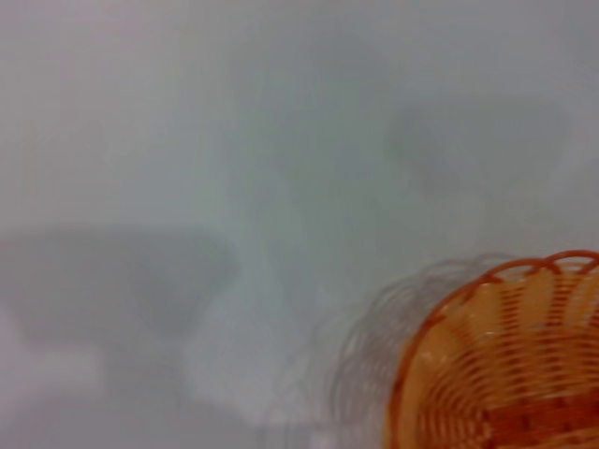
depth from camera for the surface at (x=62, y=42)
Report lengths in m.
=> 0.277 m
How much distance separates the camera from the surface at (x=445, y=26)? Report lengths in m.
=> 0.338 m
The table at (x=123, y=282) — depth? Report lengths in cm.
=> 24.9 cm
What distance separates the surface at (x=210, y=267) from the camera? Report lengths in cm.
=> 25.8 cm
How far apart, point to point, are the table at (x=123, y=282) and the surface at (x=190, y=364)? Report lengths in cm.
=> 4.6 cm
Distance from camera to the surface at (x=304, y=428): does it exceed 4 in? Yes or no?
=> Yes
